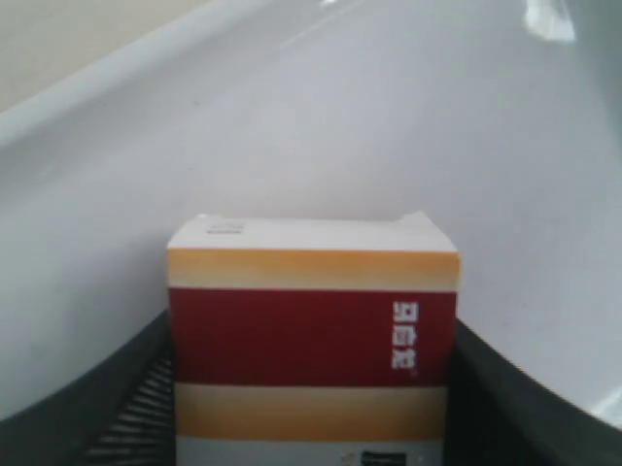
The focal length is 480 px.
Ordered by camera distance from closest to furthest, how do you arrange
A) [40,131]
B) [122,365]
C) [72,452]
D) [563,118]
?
[72,452]
[122,365]
[40,131]
[563,118]

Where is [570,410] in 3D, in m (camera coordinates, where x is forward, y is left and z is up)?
(0.075, -0.041, -0.031)

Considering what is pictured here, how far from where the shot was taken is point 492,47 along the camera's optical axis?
13.7cm

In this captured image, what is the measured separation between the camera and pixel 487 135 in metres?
0.140

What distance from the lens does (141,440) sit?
8.1cm

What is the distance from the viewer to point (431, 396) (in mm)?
95

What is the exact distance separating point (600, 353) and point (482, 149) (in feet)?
0.255

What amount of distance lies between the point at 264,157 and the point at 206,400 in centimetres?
6.4

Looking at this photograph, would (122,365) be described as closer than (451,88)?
Yes

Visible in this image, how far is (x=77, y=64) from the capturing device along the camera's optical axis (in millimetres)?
121

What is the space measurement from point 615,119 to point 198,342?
136 millimetres

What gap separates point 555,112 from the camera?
0.142m

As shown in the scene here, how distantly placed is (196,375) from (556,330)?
0.114 m

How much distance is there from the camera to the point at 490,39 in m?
0.137

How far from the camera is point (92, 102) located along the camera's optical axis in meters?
0.119

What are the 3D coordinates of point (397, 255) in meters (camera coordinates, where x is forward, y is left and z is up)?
(0.089, -0.016, -0.008)

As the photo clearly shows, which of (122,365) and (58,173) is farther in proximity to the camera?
(58,173)

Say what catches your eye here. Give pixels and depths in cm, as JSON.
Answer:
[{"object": "medicine box", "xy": [311, 335], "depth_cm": 9.2}]
